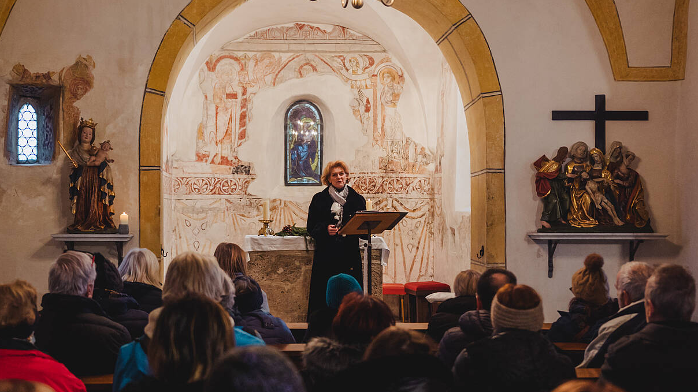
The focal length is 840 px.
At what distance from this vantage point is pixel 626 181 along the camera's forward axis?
763cm

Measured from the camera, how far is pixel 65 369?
11.0ft

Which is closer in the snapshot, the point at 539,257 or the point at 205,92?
the point at 539,257

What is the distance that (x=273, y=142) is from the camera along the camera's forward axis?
14.3m

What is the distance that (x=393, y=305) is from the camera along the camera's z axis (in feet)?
39.1

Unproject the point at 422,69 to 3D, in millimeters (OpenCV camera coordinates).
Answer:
(1165, -2012, 13361)

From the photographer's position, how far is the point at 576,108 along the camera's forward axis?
25.5 feet

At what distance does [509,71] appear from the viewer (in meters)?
7.82

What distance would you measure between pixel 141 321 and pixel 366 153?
31.8ft

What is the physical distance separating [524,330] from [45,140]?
18.5 ft

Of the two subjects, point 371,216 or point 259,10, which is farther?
point 259,10

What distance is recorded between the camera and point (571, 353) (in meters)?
5.07

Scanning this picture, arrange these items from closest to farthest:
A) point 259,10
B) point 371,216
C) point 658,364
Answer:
point 658,364 → point 371,216 → point 259,10

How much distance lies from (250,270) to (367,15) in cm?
511

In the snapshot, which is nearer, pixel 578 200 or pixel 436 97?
pixel 578 200

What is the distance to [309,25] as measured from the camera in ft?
45.5

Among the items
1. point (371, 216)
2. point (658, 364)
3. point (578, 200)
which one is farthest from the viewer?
point (578, 200)

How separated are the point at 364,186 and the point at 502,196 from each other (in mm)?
6134

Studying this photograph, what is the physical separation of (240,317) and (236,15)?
8840mm

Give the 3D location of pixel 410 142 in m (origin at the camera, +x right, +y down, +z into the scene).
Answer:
(1.02, -0.88, 13.90)

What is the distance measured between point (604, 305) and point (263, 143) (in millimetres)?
9678

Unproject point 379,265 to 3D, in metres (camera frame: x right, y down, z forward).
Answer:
(0.36, 0.81, 9.62)

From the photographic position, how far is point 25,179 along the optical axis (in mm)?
7439
